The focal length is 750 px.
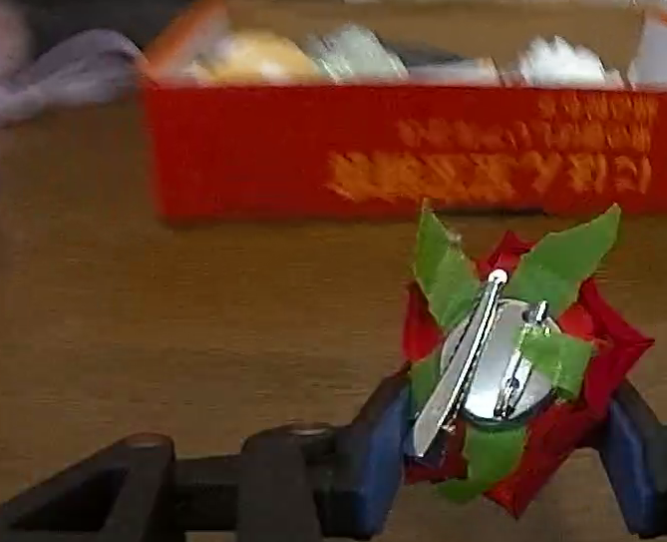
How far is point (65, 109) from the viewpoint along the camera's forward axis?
51.6cm

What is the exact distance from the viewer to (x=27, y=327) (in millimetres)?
284

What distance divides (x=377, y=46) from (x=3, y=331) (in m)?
0.279

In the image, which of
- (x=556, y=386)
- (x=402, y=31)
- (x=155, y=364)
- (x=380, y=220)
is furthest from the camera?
(x=402, y=31)

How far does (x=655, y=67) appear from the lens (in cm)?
49.1

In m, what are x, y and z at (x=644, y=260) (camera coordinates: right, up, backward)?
(0.139, 0.004, -0.313)

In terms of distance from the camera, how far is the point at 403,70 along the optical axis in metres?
0.439

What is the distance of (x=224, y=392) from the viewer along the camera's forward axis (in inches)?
9.84

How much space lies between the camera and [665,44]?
1.565 ft

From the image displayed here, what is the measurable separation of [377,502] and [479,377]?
0.132 feet

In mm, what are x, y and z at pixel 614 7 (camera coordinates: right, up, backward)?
(205, 198, -504)

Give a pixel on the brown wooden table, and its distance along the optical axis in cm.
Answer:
(61, 319), 28.8 cm

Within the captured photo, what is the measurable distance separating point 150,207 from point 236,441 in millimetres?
177

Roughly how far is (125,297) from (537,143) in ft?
0.640

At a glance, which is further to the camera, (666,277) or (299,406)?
(666,277)

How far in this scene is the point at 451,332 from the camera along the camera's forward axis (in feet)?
0.473

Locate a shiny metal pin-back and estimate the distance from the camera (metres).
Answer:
(511, 392), 0.135 metres

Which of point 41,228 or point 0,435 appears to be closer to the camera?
point 0,435

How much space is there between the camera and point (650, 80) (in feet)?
1.639
